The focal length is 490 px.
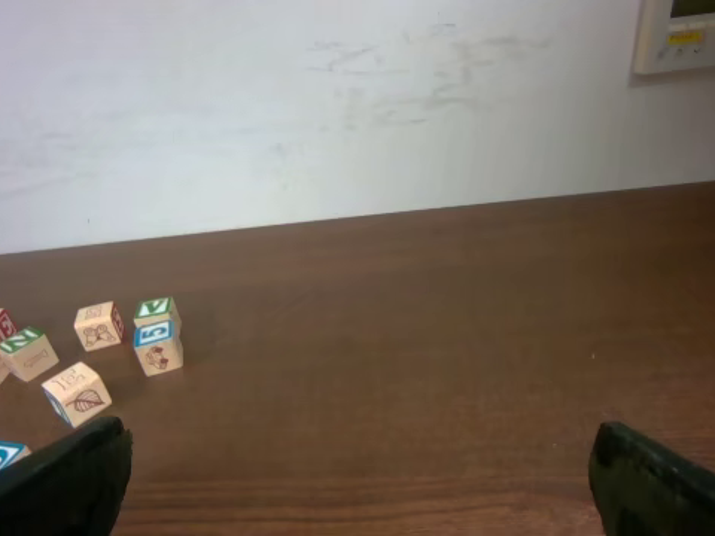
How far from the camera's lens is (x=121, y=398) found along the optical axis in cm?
37.2

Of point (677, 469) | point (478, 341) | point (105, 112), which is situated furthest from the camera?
point (105, 112)

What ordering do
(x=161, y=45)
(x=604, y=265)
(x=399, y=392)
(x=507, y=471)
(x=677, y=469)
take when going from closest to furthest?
1. (x=677, y=469)
2. (x=507, y=471)
3. (x=399, y=392)
4. (x=604, y=265)
5. (x=161, y=45)

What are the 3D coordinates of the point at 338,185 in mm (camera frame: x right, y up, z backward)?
(-23, 104, -611)

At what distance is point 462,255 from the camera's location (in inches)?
20.16

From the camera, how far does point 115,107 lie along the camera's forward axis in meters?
0.560

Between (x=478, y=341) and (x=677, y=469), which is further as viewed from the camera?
(x=478, y=341)

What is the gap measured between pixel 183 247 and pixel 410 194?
0.292m

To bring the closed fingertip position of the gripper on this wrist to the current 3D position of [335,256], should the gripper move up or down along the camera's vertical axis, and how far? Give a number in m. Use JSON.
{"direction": "up", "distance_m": 0.047}

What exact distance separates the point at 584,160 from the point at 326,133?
320mm

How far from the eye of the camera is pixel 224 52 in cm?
53.2

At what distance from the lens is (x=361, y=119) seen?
57.0cm

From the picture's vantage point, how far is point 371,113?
56.6 cm

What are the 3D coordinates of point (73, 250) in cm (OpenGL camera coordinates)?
(-37.5, 2.3, -63.6)

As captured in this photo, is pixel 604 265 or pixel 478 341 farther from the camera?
pixel 604 265

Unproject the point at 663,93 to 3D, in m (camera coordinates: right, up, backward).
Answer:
(0.357, 0.204, -0.557)

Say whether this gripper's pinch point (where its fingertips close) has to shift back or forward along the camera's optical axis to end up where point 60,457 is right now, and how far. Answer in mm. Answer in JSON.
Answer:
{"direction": "back", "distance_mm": 20}

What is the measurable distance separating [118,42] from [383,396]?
0.477m

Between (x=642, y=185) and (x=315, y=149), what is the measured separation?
41.9 cm

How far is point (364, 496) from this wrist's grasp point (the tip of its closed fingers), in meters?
0.206

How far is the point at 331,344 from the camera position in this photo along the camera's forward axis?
40.2cm

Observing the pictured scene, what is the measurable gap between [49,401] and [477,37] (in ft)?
1.739

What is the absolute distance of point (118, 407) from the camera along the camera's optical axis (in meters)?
0.364

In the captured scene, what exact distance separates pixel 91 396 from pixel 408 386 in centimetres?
23.2

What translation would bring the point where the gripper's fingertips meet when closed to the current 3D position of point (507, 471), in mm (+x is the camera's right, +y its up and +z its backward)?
(88, -84, -187)

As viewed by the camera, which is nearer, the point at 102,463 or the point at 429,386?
the point at 102,463

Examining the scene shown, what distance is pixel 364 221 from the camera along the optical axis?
61.8cm
